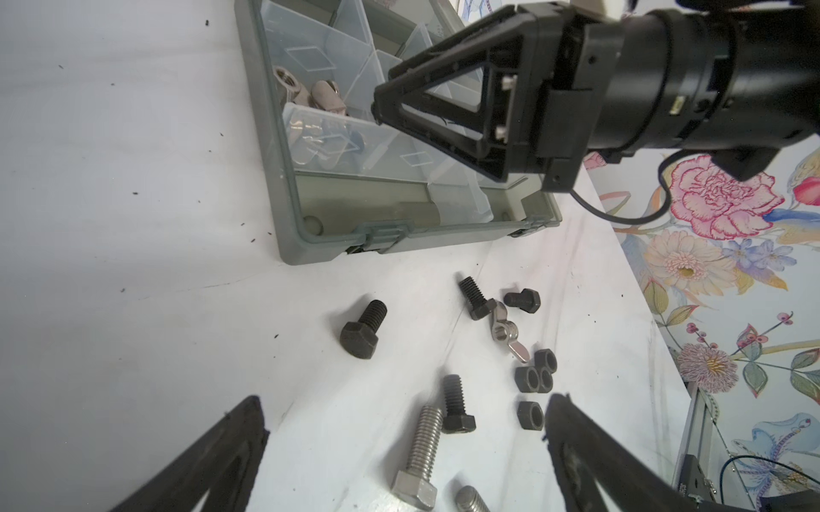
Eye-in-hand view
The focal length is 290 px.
- If the end effector travels 8 centimetres straight along where it's pointed, does it stop short of the black screw at [482, 306]?
= yep
- How far is it, along the gripper's heading, from the fingertips to the smoky-grey organizer box at [363, 189]? (in centimeters) A rough figure will do. Digits only.
= 16
- How far are the pincers' tips from the silver screw at [414, 489]? (in centimeters) A rough figure will do. Digits only.
= 9
- which direction should the robot hand go, and how much, to face the smoky-grey organizer box at [363, 189] straight on
(in centimeters) A rough figure will do.
= 3 to the left / 2 up
